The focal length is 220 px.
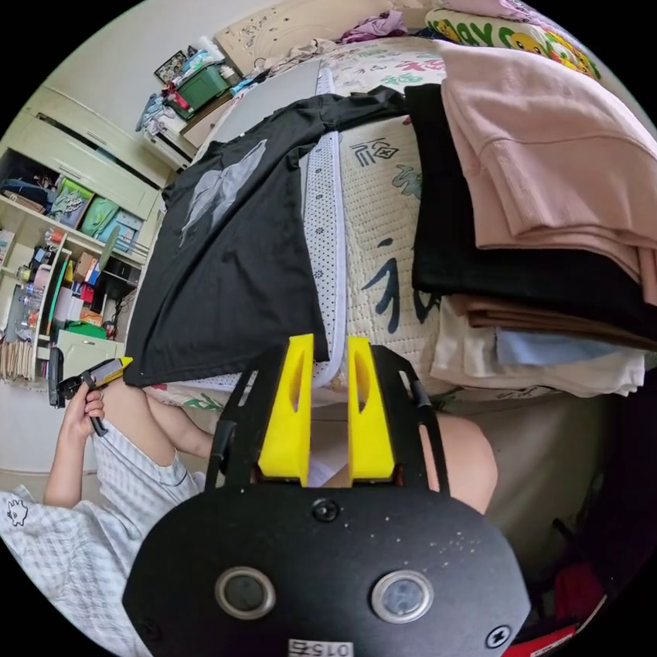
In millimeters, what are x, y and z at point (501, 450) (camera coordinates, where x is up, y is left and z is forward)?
(-356, -525, 466)

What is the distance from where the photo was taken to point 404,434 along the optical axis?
0.215ft

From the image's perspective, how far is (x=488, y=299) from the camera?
0.441 feet

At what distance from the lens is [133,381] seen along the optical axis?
353mm

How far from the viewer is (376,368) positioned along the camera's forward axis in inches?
3.62

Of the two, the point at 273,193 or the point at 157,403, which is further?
the point at 157,403

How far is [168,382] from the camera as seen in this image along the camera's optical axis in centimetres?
33.0

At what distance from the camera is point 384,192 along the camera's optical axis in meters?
0.243

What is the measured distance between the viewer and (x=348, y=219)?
0.259m

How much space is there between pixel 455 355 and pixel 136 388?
0.606 metres

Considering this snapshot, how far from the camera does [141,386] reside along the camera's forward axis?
0.354 m

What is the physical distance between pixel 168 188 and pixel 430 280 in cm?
77.1

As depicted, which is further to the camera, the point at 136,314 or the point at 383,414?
the point at 136,314

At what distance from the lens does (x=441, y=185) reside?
174 millimetres

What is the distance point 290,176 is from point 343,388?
1.062 feet

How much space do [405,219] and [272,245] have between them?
166mm

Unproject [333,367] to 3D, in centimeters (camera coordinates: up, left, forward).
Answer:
(-4.0, -0.5, 22.2)

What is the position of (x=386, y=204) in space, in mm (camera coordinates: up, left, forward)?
(152, -71, 237)

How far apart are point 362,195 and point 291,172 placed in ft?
0.445

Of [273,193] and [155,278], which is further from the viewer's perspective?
[155,278]

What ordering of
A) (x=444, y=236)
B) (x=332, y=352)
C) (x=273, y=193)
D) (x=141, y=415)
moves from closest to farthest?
(x=444, y=236)
(x=332, y=352)
(x=273, y=193)
(x=141, y=415)

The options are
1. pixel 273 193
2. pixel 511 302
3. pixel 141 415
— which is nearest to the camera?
pixel 511 302

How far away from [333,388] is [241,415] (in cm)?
16.4
